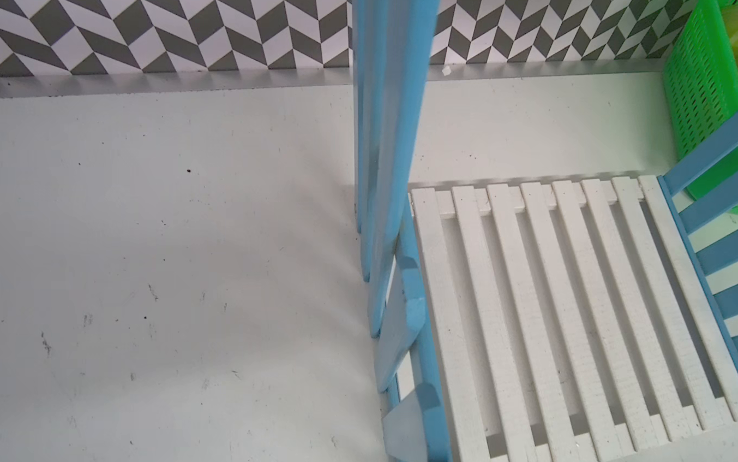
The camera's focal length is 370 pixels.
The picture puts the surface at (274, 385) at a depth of 9.9 inches.
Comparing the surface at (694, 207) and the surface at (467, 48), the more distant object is the surface at (467, 48).
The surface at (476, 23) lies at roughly 14.6 inches from the camera.
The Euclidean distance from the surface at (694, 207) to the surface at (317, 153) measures 13.2 inches.
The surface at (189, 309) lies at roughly 10.8 inches from the camera.
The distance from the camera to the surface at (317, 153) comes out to 13.4 inches.
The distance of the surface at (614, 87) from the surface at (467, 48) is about 7.1 inches.
